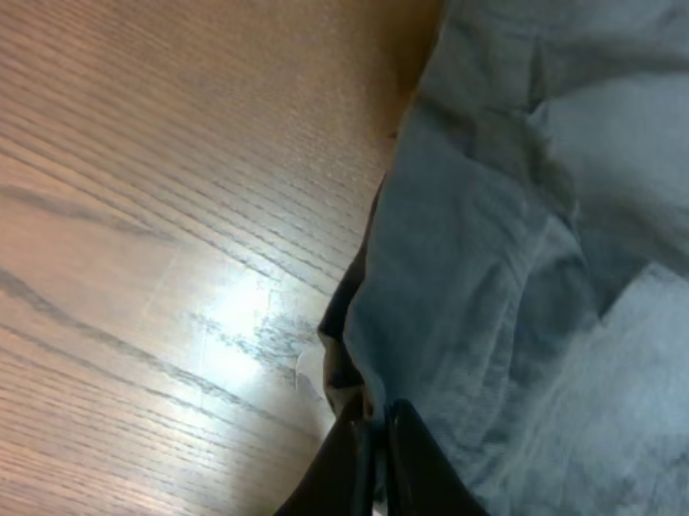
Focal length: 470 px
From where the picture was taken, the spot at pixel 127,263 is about 10 inches away.
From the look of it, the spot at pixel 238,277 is 10 inches from the camera.
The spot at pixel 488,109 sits 9 inches from the camera.
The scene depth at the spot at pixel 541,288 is 9 inches.
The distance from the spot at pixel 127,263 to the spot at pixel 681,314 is 12 inches.
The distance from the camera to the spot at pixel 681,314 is 10 inches.
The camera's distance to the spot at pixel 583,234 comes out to 9 inches.
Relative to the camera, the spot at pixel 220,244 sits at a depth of 10 inches.
